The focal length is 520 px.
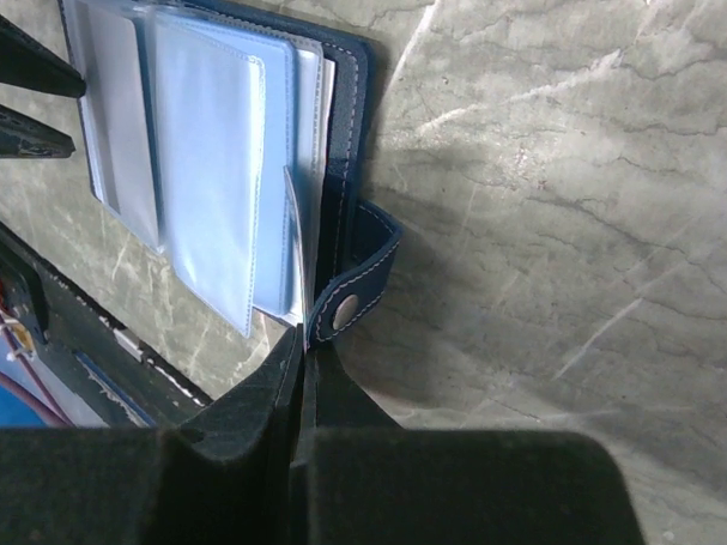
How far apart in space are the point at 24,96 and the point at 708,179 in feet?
1.006

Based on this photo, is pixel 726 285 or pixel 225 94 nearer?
pixel 726 285

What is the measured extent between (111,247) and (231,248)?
0.131 meters

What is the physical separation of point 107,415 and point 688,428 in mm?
381

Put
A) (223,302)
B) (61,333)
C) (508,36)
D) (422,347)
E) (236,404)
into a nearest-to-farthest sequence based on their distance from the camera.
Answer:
(236,404) < (508,36) < (422,347) < (223,302) < (61,333)

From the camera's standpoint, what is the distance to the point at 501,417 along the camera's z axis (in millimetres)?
151

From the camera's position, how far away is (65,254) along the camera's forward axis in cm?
31.8

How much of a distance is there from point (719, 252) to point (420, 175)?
66mm

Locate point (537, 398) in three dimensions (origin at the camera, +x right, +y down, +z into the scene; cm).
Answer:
(4.6, 3.4, 14.2)

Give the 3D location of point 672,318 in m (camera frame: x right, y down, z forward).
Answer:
(0.064, 0.010, 0.113)

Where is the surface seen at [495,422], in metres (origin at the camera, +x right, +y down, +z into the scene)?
(0.038, 0.044, 0.154)

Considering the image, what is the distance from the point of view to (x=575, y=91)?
107mm

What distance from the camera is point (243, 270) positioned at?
0.582 feet

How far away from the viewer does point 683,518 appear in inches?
5.10

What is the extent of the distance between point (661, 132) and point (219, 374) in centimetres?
21.1

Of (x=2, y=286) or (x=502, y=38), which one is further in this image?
(x=2, y=286)

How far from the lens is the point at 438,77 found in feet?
0.402

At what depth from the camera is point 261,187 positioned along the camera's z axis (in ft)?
0.518

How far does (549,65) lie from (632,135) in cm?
2.2

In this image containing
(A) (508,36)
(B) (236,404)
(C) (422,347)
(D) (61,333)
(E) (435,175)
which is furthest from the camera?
(D) (61,333)

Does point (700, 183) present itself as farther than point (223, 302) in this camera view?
No

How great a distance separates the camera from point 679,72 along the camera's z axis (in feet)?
0.313

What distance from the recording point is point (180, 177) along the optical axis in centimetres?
18.0
